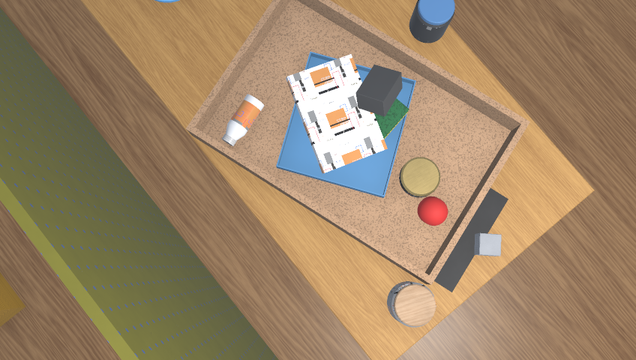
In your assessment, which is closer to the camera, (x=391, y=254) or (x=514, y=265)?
(x=391, y=254)

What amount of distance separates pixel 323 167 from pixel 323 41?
30.9cm

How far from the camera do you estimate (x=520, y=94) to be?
2.272 metres

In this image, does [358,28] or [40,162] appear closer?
[40,162]

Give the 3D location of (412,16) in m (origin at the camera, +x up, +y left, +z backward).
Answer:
(0.353, -0.205, -1.411)

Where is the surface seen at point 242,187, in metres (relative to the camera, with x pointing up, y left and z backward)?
(-0.016, 0.164, -1.422)

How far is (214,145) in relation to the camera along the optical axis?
1.357 meters

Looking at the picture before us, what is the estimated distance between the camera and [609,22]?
7.573ft

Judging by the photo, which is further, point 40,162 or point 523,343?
point 523,343

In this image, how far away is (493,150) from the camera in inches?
56.37

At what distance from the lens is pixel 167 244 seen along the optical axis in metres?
1.851

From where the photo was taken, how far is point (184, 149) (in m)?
2.241

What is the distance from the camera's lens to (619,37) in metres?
2.301

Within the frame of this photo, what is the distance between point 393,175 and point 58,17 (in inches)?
59.07

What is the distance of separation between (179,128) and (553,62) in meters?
1.323

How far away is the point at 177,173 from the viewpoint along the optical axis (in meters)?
2.230

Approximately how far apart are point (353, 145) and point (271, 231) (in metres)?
0.258
